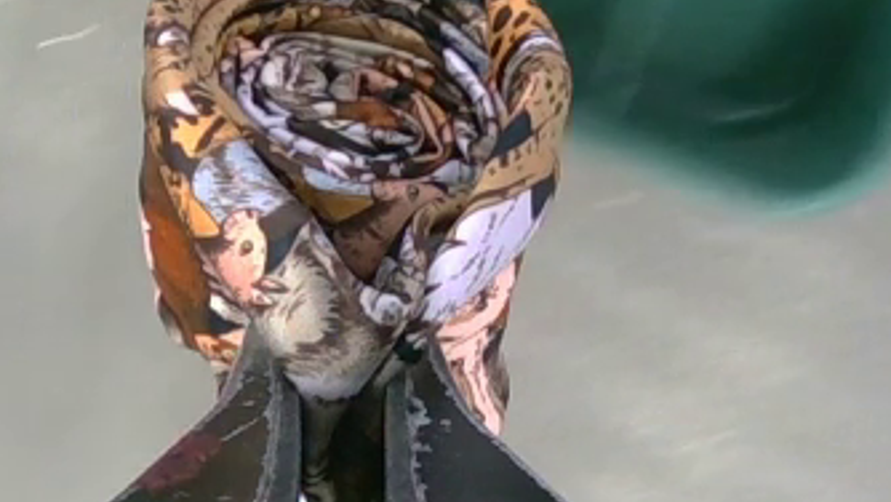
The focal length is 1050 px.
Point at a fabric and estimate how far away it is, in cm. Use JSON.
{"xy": [361, 89], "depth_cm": 14.2}
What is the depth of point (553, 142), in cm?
13.6
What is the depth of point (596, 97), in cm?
29.5
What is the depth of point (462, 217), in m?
0.127
